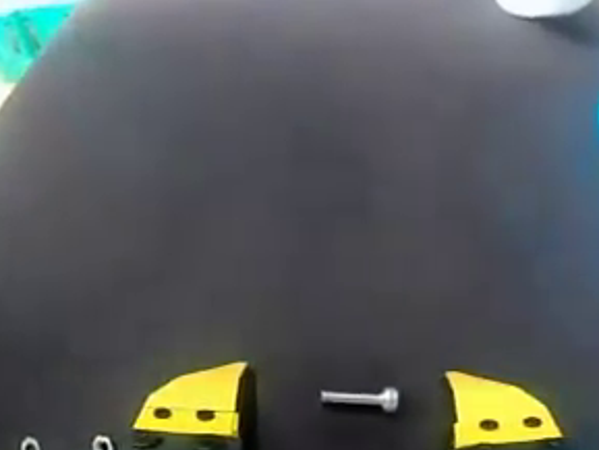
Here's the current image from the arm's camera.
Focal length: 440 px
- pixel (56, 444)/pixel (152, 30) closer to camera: Pixel (56, 444).
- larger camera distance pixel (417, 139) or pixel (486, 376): Pixel (417, 139).
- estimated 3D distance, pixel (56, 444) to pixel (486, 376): 15.6cm.
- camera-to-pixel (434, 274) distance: 15.4cm.
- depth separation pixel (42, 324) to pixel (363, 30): 7.0cm.
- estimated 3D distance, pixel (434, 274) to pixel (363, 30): 14.6cm.
